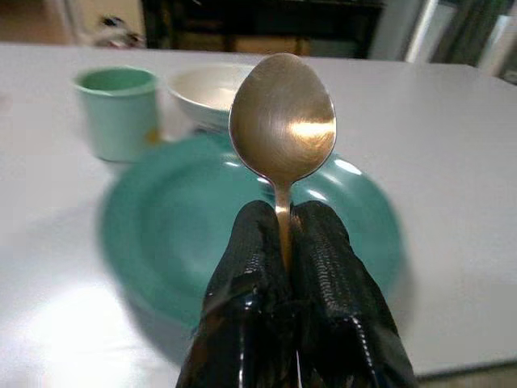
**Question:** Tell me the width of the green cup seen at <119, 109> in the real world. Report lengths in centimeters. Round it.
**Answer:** About 7 cm.

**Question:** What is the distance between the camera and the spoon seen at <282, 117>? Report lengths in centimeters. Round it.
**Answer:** About 12 cm.

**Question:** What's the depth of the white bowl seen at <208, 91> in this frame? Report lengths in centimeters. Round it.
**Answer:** About 42 cm.

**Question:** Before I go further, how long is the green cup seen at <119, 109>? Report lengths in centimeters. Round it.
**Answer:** About 10 cm.

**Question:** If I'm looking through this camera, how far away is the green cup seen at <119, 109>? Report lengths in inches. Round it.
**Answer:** About 12 in.

